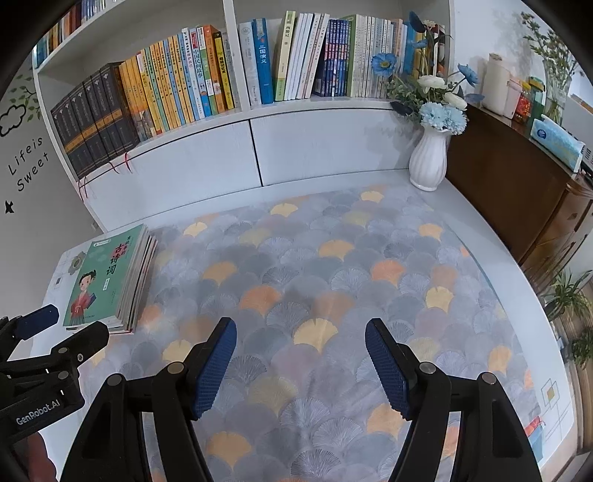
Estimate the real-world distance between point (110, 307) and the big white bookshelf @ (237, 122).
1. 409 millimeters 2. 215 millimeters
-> 1
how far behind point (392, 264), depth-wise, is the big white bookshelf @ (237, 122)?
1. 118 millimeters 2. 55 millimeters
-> 2
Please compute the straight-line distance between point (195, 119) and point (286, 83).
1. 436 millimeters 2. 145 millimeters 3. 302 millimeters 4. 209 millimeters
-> 4
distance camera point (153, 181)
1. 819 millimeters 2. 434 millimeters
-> 2
